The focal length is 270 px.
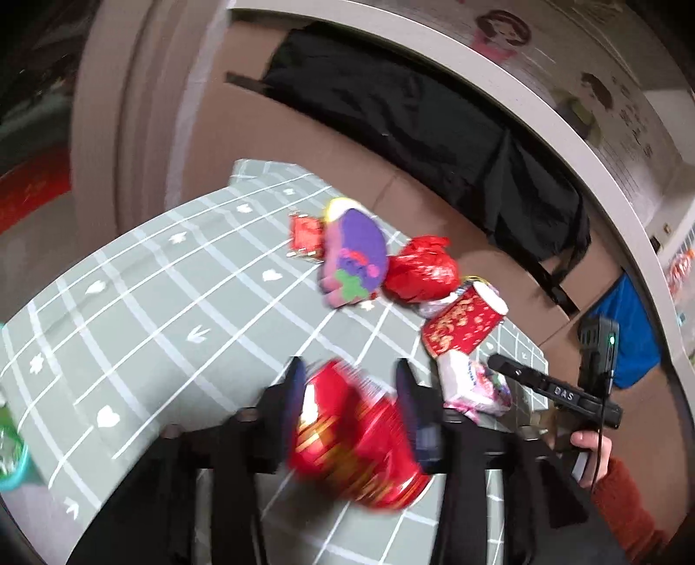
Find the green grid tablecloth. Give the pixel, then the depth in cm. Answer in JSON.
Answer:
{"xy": [173, 304], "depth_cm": 18.4}

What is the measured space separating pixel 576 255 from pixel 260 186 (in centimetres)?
51.7

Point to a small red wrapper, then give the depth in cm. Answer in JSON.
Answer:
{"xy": [306, 237], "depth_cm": 30.9}

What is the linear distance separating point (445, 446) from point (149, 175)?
72.8cm

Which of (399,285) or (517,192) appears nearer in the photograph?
(399,285)

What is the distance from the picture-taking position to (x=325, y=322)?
0.249 m

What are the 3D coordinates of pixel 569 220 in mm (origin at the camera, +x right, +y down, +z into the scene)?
(354, -117, 306)

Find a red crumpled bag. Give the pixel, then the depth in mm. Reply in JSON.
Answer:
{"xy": [421, 270], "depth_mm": 277}

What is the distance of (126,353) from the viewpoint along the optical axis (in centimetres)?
13.8

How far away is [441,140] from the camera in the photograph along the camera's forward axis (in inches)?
13.14

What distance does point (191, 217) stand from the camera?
249mm

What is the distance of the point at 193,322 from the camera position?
0.184 meters

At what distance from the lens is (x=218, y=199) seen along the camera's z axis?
0.291 metres

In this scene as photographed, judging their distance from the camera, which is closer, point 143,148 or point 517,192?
point 517,192

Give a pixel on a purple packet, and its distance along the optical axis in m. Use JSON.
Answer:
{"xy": [354, 257], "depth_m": 0.265}

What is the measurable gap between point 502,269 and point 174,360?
1.580 ft

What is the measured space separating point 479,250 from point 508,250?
53mm

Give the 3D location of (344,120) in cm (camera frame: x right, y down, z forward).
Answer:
(-0.7, -28.7, 37.5)

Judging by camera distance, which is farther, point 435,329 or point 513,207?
point 513,207

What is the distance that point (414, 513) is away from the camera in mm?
155

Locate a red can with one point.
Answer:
(354, 439)

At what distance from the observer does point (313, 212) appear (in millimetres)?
368
